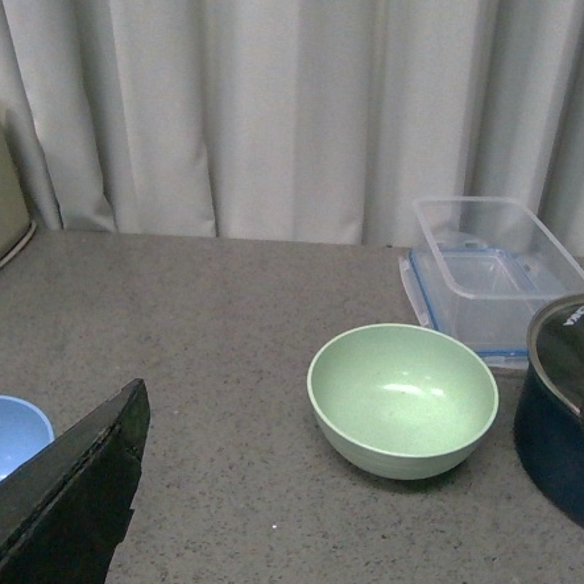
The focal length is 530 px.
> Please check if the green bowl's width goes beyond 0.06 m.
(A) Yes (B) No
A
